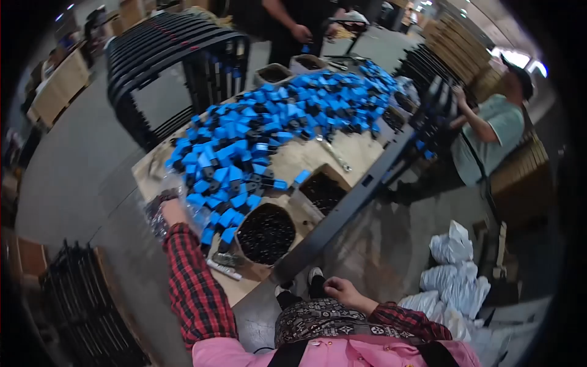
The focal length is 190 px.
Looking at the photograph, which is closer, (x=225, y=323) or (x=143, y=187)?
(x=225, y=323)

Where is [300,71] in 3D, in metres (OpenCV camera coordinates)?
(0.078, -0.558, 0.729)

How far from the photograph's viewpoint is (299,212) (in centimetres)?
57.4

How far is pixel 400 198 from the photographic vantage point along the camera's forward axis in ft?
4.681

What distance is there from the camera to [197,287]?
270 millimetres

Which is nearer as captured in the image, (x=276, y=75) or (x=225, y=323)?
(x=225, y=323)

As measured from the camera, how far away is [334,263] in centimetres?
125.5

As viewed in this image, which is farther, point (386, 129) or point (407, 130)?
point (386, 129)

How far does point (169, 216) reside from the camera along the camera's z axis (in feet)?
1.539

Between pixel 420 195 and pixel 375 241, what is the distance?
0.637 metres

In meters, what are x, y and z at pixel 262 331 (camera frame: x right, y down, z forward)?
(-0.150, 0.968, 1.062)

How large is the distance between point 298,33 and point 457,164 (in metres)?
1.213

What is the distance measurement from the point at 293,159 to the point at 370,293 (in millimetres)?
1324

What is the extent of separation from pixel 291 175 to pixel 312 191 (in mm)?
88

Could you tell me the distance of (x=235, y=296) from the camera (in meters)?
0.475

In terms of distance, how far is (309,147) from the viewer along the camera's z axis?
2.174 ft

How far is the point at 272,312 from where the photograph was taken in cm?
107.8

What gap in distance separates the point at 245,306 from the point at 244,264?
1020 millimetres

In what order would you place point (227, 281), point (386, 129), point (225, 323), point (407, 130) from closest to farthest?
point (225, 323), point (407, 130), point (227, 281), point (386, 129)

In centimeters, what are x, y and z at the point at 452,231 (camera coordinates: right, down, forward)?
(154.1, 34.8, 117.4)

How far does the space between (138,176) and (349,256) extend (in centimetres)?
137.7

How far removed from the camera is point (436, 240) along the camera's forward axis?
4.489 feet

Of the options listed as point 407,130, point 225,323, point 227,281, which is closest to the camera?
point 225,323
